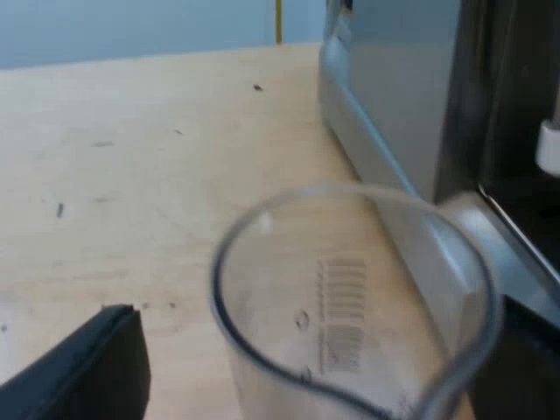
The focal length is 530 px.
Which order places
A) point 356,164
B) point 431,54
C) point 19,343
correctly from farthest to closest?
point 356,164 → point 19,343 → point 431,54

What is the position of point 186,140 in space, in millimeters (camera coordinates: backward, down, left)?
(-353, -55, 66)

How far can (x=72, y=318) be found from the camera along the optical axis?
23.8 cm

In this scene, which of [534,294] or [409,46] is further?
[409,46]

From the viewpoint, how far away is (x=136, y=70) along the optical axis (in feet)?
1.430

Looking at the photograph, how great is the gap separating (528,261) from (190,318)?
0.139 m

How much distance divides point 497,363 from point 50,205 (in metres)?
0.267

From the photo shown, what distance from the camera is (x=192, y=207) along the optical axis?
0.298 meters

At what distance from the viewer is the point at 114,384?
10.1 centimetres

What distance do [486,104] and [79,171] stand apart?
0.791 ft

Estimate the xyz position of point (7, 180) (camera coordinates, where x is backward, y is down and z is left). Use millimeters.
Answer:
(-321, -26, 167)

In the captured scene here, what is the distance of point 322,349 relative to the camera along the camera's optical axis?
22.0 cm

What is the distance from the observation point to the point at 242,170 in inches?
12.79

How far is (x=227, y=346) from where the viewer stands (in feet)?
0.732

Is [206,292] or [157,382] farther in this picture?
[206,292]

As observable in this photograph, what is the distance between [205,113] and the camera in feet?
1.248

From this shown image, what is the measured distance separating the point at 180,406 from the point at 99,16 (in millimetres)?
819
